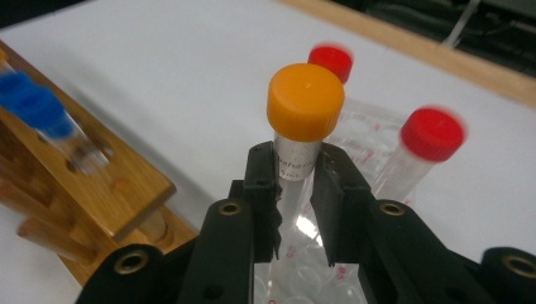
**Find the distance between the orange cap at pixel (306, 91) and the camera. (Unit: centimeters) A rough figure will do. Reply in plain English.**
Roughly 6 cm from the viewpoint.

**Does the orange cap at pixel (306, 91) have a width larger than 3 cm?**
no

